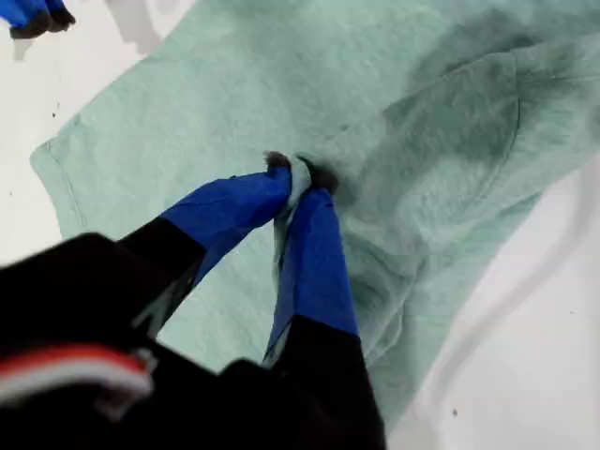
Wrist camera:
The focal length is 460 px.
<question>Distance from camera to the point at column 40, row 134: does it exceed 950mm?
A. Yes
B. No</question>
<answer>B</answer>
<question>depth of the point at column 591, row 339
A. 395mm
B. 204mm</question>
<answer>B</answer>
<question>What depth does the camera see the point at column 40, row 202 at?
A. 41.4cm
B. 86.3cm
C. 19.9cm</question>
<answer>A</answer>
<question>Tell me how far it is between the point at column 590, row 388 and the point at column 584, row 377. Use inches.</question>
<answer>0.2in</answer>
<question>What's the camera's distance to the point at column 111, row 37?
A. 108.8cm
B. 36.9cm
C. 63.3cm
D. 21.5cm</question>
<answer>B</answer>
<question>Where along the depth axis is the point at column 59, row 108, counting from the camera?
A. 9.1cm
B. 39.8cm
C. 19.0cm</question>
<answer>B</answer>
